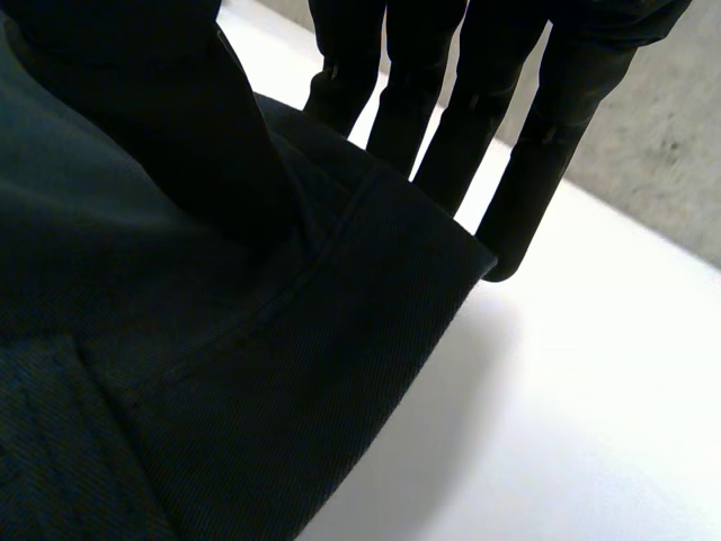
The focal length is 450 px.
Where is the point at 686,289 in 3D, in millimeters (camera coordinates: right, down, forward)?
(240, 16, 320)

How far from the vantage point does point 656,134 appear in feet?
1.431

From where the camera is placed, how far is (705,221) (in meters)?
0.426

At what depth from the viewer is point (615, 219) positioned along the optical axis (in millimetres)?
413

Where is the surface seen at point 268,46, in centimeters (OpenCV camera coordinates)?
(-9.3, -23.3, 46.7)

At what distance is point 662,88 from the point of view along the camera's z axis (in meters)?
0.425

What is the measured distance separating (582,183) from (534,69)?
0.139 m

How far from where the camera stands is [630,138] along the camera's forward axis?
0.451 m

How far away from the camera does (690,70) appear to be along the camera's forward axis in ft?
1.344

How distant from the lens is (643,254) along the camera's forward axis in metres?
0.353

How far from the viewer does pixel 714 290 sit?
1.158ft

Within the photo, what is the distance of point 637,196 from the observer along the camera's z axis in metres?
0.458

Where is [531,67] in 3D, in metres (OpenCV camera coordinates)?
(0.196, -0.225, 0.496)
